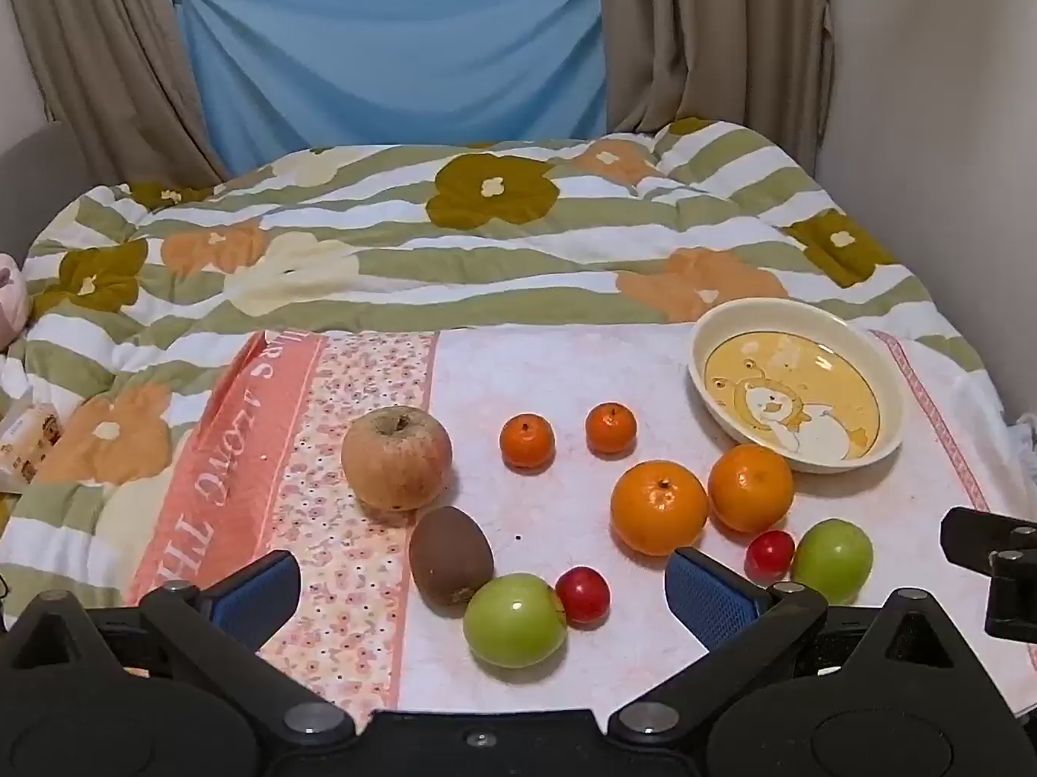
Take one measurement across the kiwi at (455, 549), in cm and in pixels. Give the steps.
True size: about 5.3 cm
Edge pixels: (419, 592), (477, 524)
Apparent size = sqrt((477 - 419)^2 + (592 - 524)^2) = 89 px
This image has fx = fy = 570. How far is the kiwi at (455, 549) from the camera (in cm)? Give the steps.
Distance = focal length * true size / apparent size = 570 * 5.3 / 89 = 33.9 cm
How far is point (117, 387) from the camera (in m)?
0.816
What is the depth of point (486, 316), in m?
0.820
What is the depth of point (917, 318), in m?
0.678
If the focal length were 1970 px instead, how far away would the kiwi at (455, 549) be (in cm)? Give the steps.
Distance = focal length * true size / apparent size = 1970 * 5.3 / 89 = 117.3 cm
